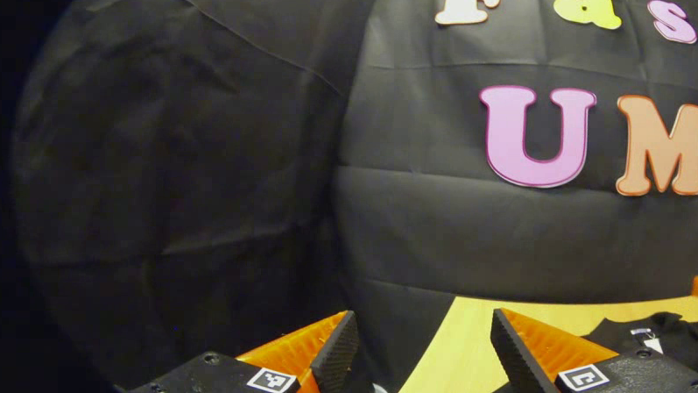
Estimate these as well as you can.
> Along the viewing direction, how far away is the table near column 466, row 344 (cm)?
Around 41.4 centimeters
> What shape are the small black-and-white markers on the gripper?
Roughly square
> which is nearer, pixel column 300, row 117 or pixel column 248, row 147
Pixel column 248, row 147
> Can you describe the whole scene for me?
A dark, creased cloth-like backdrop fills most of the view, with colourful letters on it at the upper right, including a U and an M. Below it is a yellow surface with a dark item at the right. Two gripper fingers with orange inner parts reach in from the bottom edge.
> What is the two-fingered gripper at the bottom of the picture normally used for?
It is used for grasping and holding objects.
